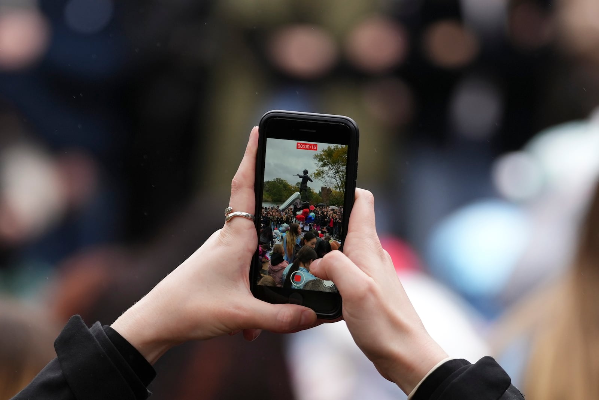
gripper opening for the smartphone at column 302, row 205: 7 cm
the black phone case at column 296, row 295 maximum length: 13 cm
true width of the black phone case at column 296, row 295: 6 cm
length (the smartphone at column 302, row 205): 13 cm
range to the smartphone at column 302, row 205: 33 cm
